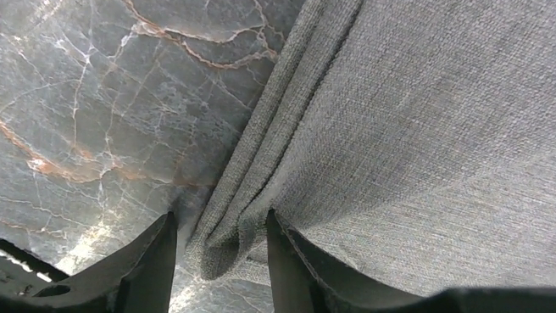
Is the arm lined up on the cloth seen at x=410, y=149, give or take 5 centimeters? Write 1 for yes and 0 for no.

0

how far ahead along the gripper direction is the cloth seen at x=410, y=149
Report lengths in cm.

1.1

